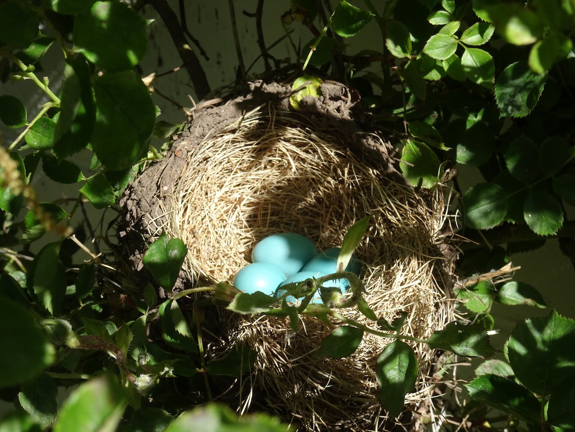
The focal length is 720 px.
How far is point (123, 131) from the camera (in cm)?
18.2
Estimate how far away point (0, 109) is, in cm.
23.5
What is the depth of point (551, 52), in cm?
14.9
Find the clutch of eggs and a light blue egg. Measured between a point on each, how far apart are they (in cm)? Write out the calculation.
Clutch of eggs: at (290, 265), depth ≈ 32.7 cm
Light blue egg: at (307, 276), depth ≈ 30.5 cm
Offset across the image ≈ 0.8 cm
Depth offset = 32.7 − 30.5 = 2.2 cm
Straight-line distance = √(offset across the image² + depth offset²) = √(0.8² + 2.2²) = 2.3 cm
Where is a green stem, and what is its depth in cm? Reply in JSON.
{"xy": [376, 331], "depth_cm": 22.2}
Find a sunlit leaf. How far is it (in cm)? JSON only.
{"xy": [396, 376], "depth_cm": 22.6}
